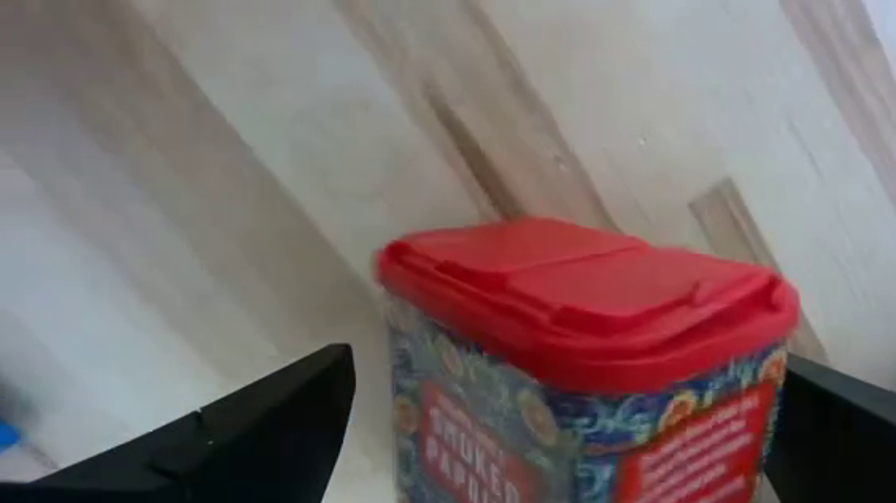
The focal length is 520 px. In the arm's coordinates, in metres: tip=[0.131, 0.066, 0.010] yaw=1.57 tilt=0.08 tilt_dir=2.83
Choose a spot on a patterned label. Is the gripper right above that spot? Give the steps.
Patterned label: pixel (591, 453)
Spot straight below the gripper: (553, 367)
Error right in the picture ≈ -0.001 m
Error up in the picture ≈ 0.012 m, after correcting for the viewing angle (in raw pixels, the point is below the landing spot)
Picture right, in the arm's axes = (cos(yaw), sin(yaw)) = (cos(1.57), sin(1.57)) = (0.001, 1.000)
Picture up, in the arm's axes = (-sin(yaw), cos(yaw)) = (-1.000, 0.001)
Move = error right × picture right + error up × picture up = -0.001 × (0.001, 1.000) + 0.012 × (-1.000, 0.001) = (-0.012, -0.001) m
Target = tip + move = (0.131, 0.066) + (-0.012, -0.001) = (0.119, 0.065) m
Distance to move = √((-0.012)² + (-0.001)²) = 0.012 m
Lined up (within 0.02 m)? 0.012 < 0.02, so yes
